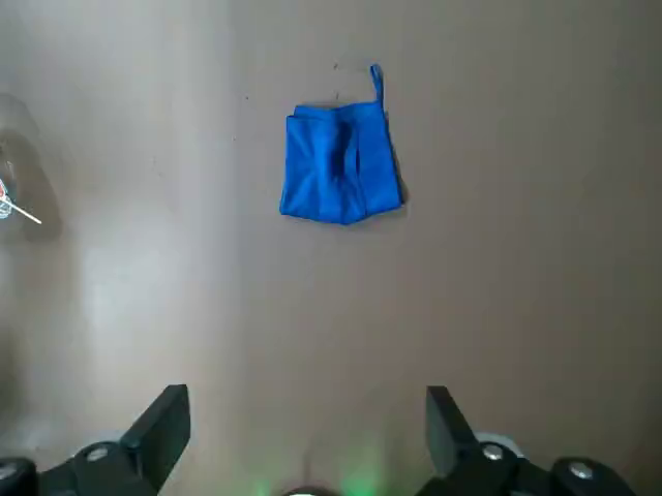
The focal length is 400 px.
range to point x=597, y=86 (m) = 0.516
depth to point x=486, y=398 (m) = 0.633
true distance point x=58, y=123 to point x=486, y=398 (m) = 0.739
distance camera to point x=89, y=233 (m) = 0.565
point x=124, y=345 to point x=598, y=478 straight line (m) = 0.651
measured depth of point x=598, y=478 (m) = 0.086
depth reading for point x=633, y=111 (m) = 0.524
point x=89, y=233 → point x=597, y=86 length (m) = 0.717
